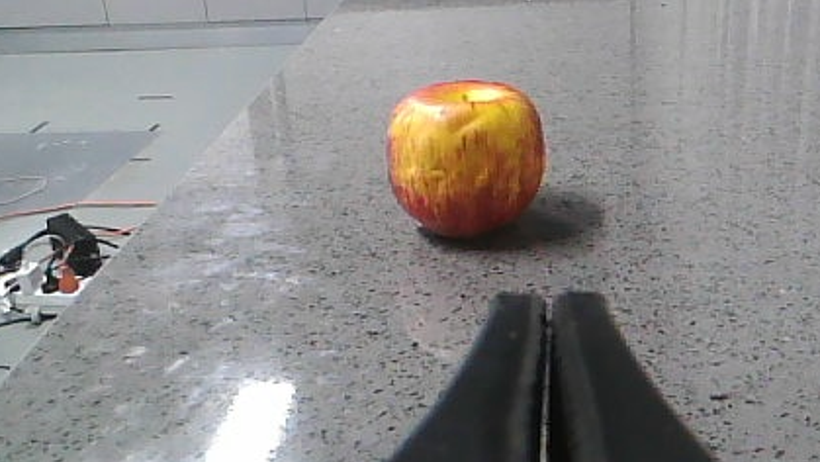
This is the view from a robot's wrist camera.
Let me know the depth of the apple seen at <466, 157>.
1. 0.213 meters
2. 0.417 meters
2
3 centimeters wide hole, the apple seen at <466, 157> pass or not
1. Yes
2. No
2
